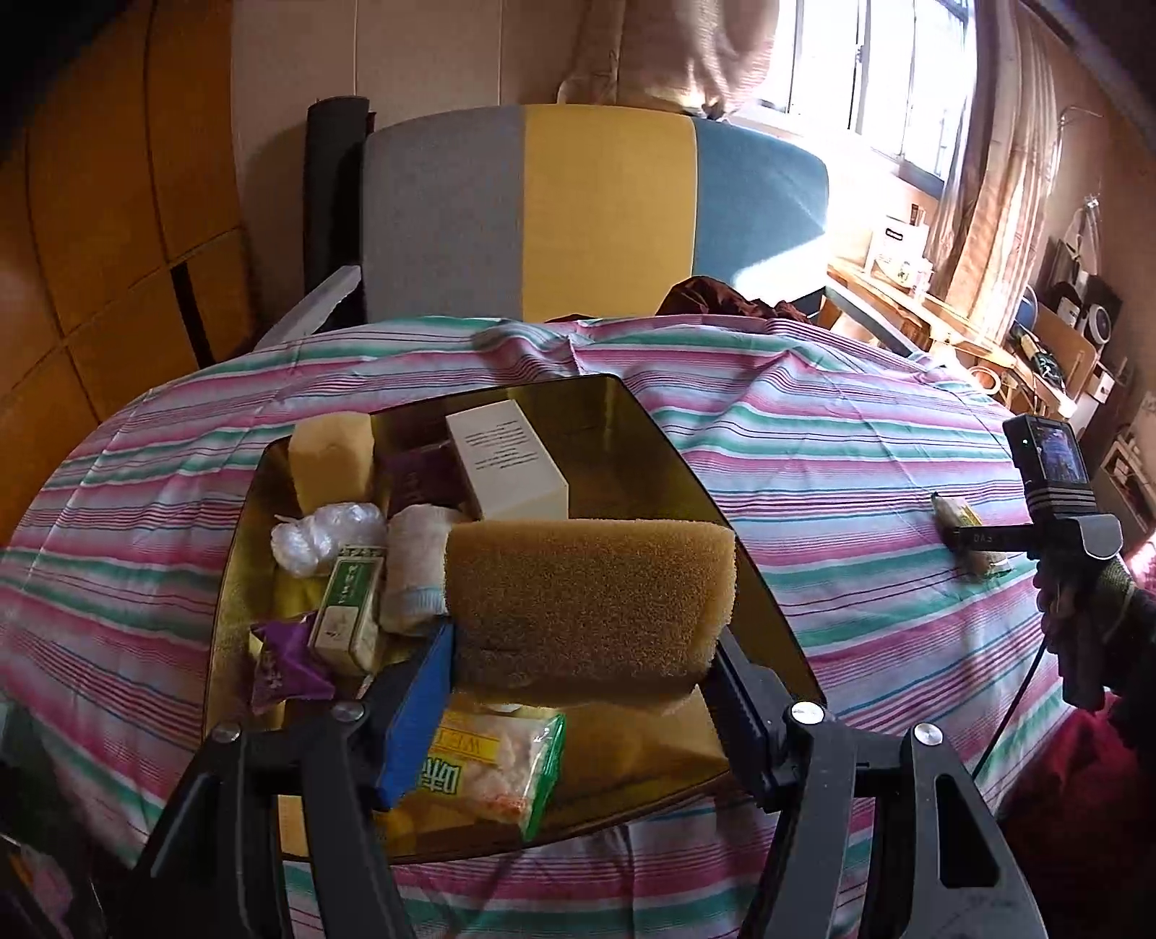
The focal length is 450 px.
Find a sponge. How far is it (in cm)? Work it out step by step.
Location: (576, 611)
Opposite edges: (590, 519), (590, 700)
Size in the image = 700 - 519 = 181 px
True size: about 4.4 cm
Depth = focal length * true size / size in the image = 450 * 4.4 / 181 = 10.9 cm
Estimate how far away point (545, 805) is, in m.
0.16
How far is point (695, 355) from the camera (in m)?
0.45
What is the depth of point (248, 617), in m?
0.20
